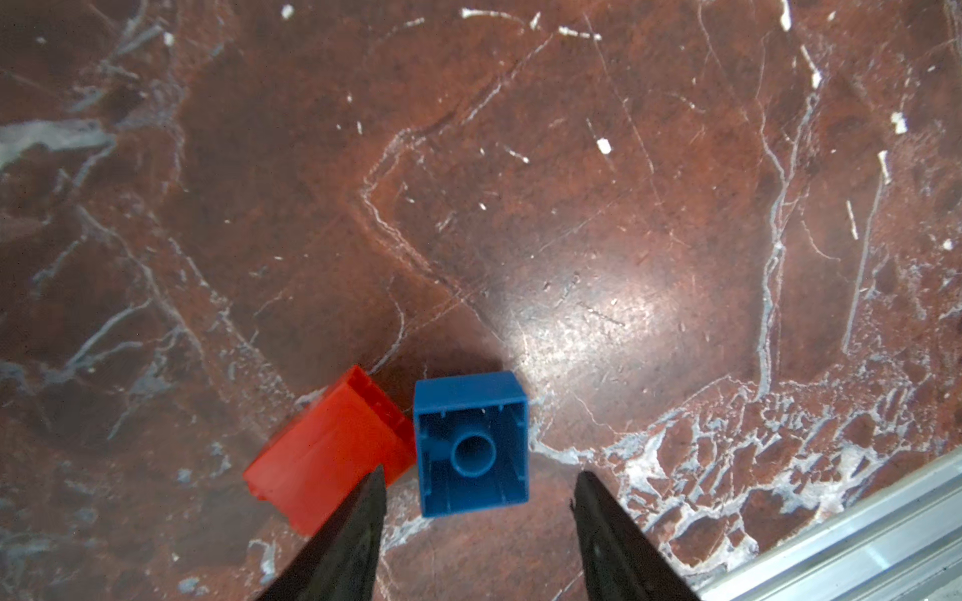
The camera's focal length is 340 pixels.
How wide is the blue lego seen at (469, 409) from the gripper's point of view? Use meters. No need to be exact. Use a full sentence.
Width-wise, the blue lego seen at (469, 409) comes in at 0.03 m.
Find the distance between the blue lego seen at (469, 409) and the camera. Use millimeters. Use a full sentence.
From the viewpoint of this photo, the blue lego seen at (469, 409) is 103 mm away.
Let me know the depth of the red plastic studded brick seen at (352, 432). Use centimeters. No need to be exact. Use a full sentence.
From the viewpoint of this photo, the red plastic studded brick seen at (352, 432) is 10 cm away.
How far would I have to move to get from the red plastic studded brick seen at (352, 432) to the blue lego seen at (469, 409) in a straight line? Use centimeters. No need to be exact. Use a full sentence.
A string stretched from the red plastic studded brick seen at (352, 432) to the blue lego seen at (469, 409) would measure 3 cm.
